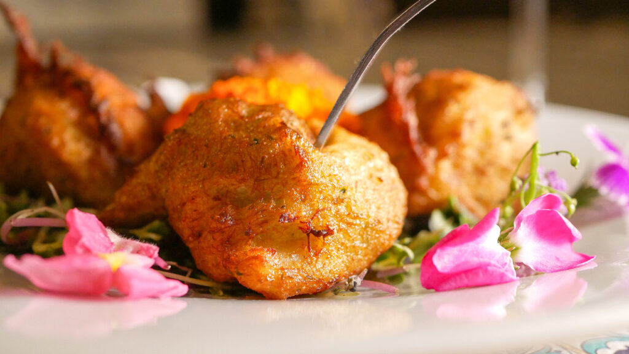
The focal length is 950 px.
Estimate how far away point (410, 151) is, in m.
0.243
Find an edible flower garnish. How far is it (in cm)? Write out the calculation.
Pixel: (515, 240)
Opposite edges: (424, 286), (572, 198)
Size in the image = sqrt((572 - 424)**2 + (286 - 198)**2) = 172 px
Physical size ~ 3.6 cm
Depth = focal length * physical size / size in the image = 950 * 3.6 / 172 = 19.9 cm
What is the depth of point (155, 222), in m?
0.213
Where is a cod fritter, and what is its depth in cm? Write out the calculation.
Pixel: (268, 197)
Opposite edges: (129, 179), (401, 220)
Size in the image = sqrt((401 - 129)**2 + (220 - 179)**2) = 275 px
Physical size ~ 5.7 cm
Depth = focal length * physical size / size in the image = 950 * 5.7 / 275 = 19.7 cm
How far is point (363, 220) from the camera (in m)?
0.198
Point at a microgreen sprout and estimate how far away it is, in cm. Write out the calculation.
Pixel: (534, 185)
Opposite edges: (500, 218), (570, 152)
Size in the image = sqrt((570 - 500)**2 + (218 - 152)**2) = 96 px
Physical size ~ 2.2 cm
Depth = focal length * physical size / size in the image = 950 * 2.2 / 96 = 21.8 cm
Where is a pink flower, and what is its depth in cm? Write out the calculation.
Pixel: (468, 258)
Opposite edges: (420, 276), (502, 247)
Size in the image = sqrt((502 - 420)**2 + (276 - 247)**2) = 87 px
Physical size ~ 1.8 cm
Depth = focal length * physical size / size in the image = 950 * 1.8 / 87 = 19.7 cm
